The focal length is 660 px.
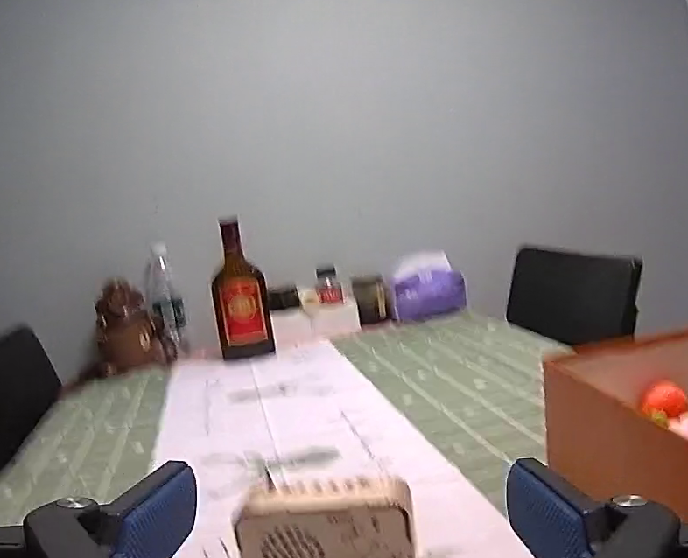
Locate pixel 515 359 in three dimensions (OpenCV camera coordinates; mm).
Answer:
(245, 115, 910)

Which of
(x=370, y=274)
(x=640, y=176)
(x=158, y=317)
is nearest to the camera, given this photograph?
(x=158, y=317)

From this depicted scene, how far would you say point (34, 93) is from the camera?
3.875ft

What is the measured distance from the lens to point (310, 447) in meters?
0.684

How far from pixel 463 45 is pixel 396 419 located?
3.068 feet

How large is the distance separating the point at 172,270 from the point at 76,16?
57.1 cm

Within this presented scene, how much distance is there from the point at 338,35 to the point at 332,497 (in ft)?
3.652

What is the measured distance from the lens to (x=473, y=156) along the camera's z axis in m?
1.377

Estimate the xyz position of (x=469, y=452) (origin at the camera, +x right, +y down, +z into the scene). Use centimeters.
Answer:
(12.3, 16.9, 61.6)

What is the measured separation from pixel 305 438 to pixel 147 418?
0.893 ft

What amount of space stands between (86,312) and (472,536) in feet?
3.274

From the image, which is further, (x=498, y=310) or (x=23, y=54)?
(x=498, y=310)

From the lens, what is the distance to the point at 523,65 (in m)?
1.387

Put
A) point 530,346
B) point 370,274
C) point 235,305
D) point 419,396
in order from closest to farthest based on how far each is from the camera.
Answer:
point 419,396
point 530,346
point 235,305
point 370,274

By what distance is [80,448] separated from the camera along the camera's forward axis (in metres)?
0.763

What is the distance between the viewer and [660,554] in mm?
78

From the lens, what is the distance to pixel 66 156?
3.952ft

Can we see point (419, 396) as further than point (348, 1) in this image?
No

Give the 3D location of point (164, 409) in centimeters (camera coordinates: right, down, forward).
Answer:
(-25.5, 18.4, 89.2)

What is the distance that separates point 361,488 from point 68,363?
3.297ft

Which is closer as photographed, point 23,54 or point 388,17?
point 23,54

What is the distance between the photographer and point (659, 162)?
4.862ft

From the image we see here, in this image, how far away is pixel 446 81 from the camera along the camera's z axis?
4.440 ft
